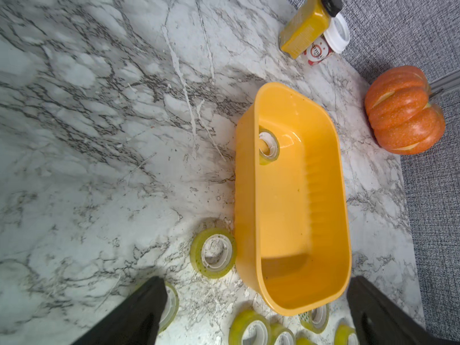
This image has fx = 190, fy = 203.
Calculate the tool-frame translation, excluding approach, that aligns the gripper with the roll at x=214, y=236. Shift 4.1 centimetres to the left and 5.7 centimetres down.
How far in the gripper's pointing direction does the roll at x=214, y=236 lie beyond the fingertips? That'd be 9.2 centimetres.
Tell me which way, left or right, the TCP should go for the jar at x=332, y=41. Going by the photo, right.
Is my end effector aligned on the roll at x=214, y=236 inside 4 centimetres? no
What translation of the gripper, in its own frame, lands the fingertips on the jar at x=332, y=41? The hand-frame displacement from the fingertips to the jar at x=332, y=41 is 13.9 centimetres to the right, 13.2 centimetres up and 33.9 centimetres forward.
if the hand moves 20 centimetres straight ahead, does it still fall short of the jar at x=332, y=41 yes
